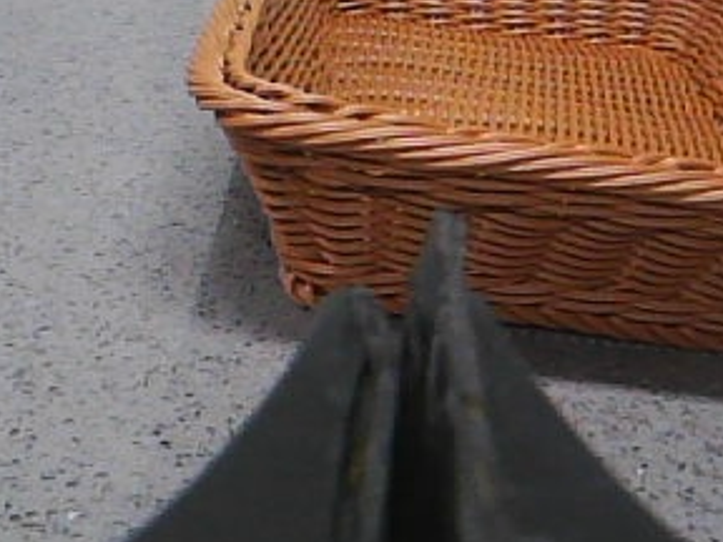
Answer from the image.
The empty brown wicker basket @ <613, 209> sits 30.1 cm from the camera.
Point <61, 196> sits 39.4 cm from the camera.
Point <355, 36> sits 55.9 cm from the camera.
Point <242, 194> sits 41.1 cm from the camera.
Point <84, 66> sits 50.6 cm from the camera.
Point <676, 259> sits 31.7 cm from the camera.
